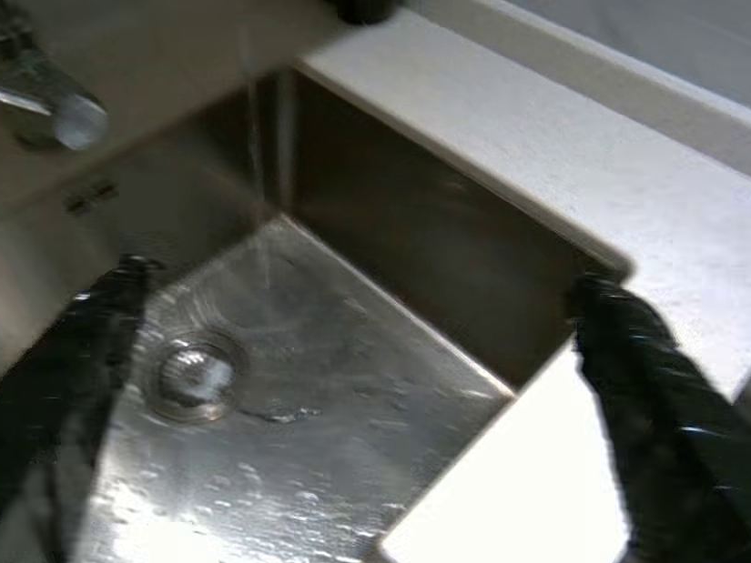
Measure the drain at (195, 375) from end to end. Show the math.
Real size ≈ 9.3 cm
Edges: (154, 362), (235, 389)
Size in pixels = √((235 - 154)² + (389 - 362)²) = 85 px
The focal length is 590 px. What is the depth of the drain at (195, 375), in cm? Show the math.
Distance = focal length × real size / size in pixels = 590 × 9.3 / 85 = 64.6 cm
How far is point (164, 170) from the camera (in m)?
0.584
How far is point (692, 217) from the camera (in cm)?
47.4
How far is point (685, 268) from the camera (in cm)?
44.4
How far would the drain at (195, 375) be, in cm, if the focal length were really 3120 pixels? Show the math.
Distance = focal length × real size / size in pixels = 3120 × 9.3 / 85 = 341.4 cm
